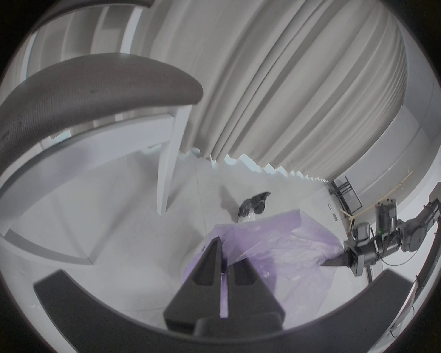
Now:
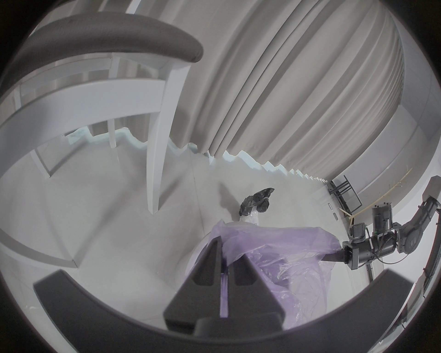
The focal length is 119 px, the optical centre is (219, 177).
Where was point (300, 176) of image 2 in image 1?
[300, 177]
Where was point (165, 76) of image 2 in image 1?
[173, 113]
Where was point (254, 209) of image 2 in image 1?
[251, 211]
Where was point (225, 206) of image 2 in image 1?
[225, 207]
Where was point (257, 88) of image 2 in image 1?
[257, 97]
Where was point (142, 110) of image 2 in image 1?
[156, 141]
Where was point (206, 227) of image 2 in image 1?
[208, 227]
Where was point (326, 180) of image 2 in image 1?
[327, 181]
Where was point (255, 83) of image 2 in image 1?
[255, 92]
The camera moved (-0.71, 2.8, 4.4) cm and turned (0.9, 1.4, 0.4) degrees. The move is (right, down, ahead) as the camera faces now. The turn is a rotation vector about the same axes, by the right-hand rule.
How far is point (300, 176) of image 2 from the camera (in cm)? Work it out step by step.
Same point in image 1: (300, 177)
Lens distortion: too large to triangulate
Depth by eye ≈ 129.7 cm
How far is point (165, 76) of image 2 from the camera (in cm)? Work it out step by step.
Same point in image 1: (173, 113)
Lens distortion: too large to triangulate
Depth by eye ≈ 10.1 cm
